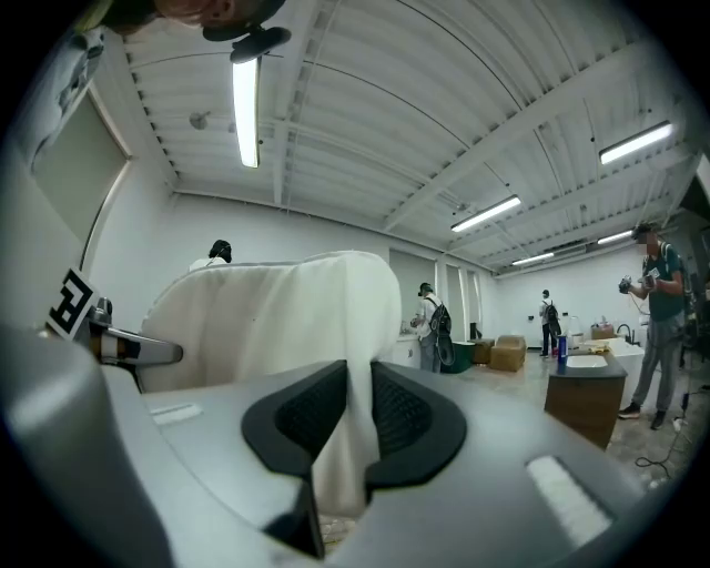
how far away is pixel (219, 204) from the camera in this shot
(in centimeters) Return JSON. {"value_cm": 204.1}
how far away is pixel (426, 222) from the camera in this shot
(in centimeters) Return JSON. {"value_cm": 296.4}
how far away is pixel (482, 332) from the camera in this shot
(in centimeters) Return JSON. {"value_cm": 398.4}
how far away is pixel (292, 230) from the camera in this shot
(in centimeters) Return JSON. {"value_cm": 250.2}
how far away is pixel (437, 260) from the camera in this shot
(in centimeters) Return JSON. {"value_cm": 388.7}
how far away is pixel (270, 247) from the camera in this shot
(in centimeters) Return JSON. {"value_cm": 231.4}
